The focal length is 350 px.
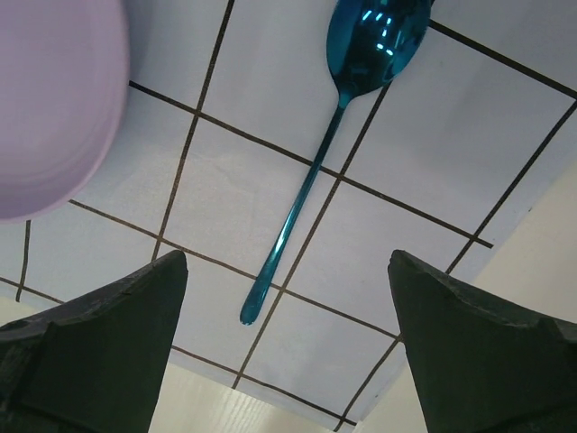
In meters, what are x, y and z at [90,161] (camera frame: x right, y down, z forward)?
(-0.102, -0.028, 0.177)

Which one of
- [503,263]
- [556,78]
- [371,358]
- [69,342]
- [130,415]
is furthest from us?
[371,358]

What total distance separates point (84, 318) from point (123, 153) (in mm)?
141

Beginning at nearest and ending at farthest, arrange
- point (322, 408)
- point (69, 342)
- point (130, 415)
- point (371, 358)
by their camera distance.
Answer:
point (69, 342) < point (130, 415) < point (371, 358) < point (322, 408)

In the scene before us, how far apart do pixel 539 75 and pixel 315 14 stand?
0.351 ft

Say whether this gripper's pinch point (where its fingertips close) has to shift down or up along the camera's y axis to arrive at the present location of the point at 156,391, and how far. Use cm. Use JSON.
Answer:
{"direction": "down", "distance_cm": 4.1}

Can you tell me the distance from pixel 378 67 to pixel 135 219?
16.1 cm

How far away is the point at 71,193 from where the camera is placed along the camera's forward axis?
0.18m

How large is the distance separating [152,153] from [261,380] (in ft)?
0.58

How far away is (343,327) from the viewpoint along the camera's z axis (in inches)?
9.08

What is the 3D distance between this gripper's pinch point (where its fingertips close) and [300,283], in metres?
0.08

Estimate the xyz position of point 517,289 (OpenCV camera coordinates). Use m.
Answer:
(0.134, 0.043, 0.207)

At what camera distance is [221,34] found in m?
0.17

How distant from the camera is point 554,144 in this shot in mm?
173

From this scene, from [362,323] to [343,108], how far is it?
0.445 feet

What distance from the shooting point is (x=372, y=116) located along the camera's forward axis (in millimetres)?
176

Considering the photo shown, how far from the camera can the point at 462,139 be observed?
0.577ft

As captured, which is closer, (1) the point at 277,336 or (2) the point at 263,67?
(2) the point at 263,67

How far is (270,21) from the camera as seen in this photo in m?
0.16

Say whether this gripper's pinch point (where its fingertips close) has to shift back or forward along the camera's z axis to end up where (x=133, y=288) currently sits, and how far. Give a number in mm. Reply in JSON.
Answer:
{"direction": "back", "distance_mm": 49}

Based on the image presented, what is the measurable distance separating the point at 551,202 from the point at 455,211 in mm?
49

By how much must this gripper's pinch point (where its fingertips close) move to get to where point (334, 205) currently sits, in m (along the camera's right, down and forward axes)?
(0.026, -0.023, 0.048)

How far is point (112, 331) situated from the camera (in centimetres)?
8.6

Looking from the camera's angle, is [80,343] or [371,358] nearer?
[80,343]

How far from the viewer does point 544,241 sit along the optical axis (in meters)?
0.19

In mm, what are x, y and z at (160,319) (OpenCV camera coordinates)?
(-44, 35, 118)

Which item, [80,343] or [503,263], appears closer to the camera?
[80,343]
